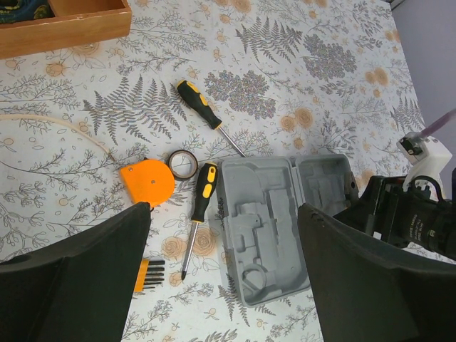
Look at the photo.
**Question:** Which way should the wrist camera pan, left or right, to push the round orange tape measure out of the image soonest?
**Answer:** right

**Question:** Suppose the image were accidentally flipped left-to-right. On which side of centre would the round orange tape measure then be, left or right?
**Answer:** right

